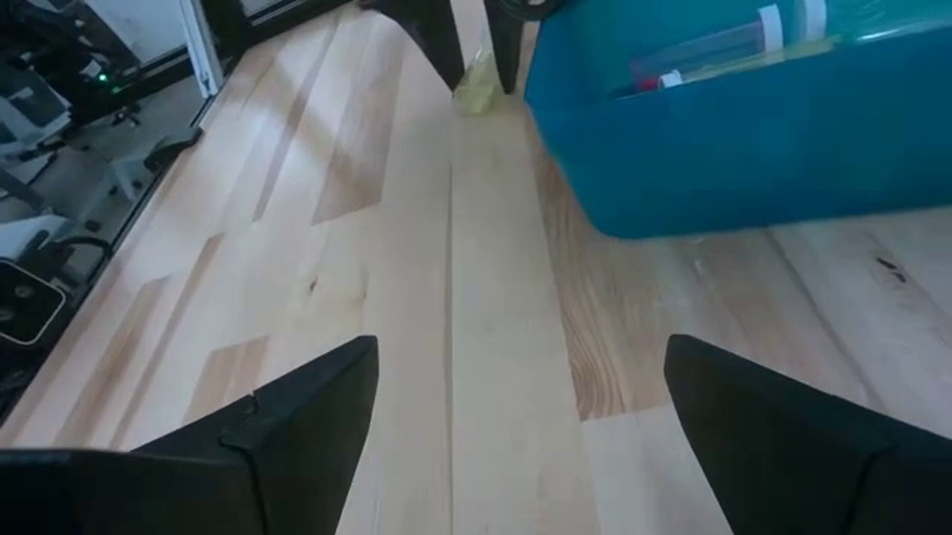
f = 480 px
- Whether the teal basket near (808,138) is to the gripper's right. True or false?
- true
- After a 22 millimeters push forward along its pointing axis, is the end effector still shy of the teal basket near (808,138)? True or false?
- true
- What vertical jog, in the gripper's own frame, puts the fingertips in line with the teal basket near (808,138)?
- up by 43 millimeters
